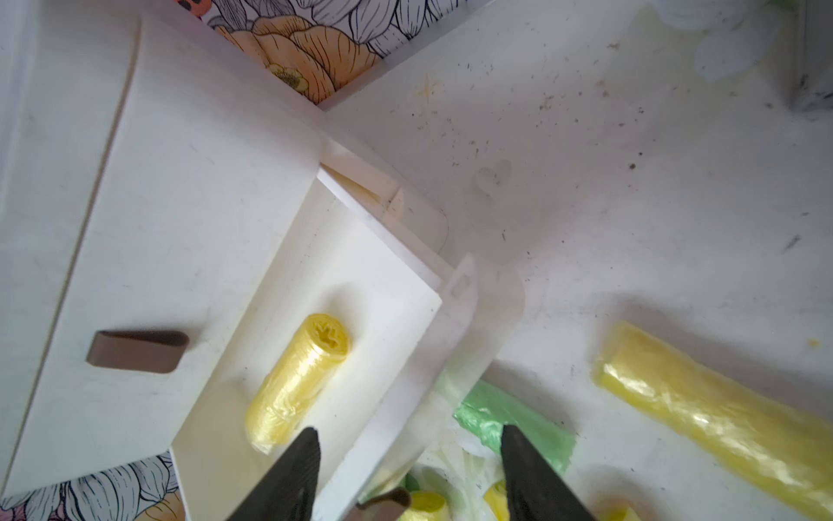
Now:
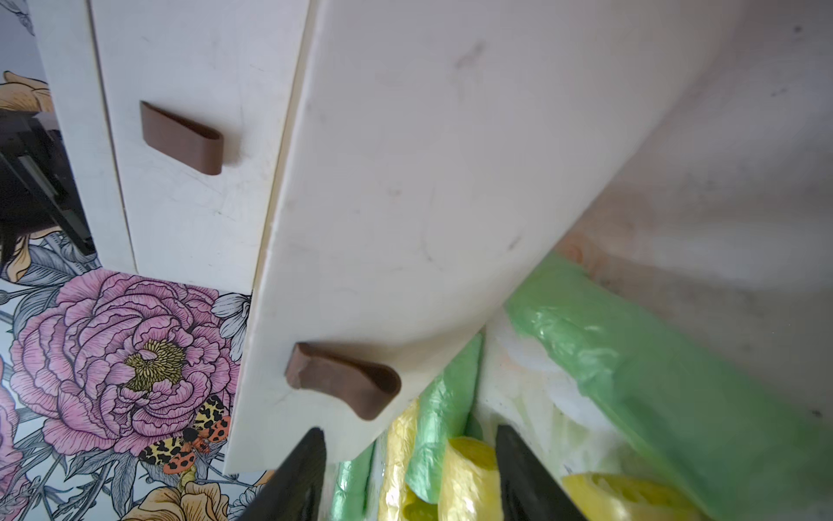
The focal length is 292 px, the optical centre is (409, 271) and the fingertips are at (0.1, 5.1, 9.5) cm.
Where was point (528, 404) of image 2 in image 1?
[446, 453]
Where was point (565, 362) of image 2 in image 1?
[471, 429]
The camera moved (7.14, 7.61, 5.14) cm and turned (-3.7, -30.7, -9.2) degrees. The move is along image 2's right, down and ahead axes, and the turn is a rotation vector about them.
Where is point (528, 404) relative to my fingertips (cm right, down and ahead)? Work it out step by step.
Match in image 1: (446, 453)
Lens distortion: small, but non-square pixels can throw off triangulation
Estimated depth ~ 16.7 cm
Right of the camera ~ 6.8 cm
Down from the camera ~ 7.1 cm
From the fingertips = (right, down, depth) - fingertips = (6.8, 7.1, 16.7) - (0.1, 5.1, 9.5) = (6.7, 2.0, 7.2) cm
Between the fingers? no
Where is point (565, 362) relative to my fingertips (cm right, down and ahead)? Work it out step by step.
Match in image 1: (471, 429)
Lens distortion: small, but non-square pixels can throw off triangulation
Estimated depth ~ 12.0 cm
Right of the camera ~ 6.4 cm
Down from the camera ~ 3.5 cm
From the fingertips = (right, down, depth) - fingertips = (6.4, 3.5, 12.0) - (0.1, 5.1, 9.5) = (6.3, -1.6, 2.5) cm
Between the fingers? no
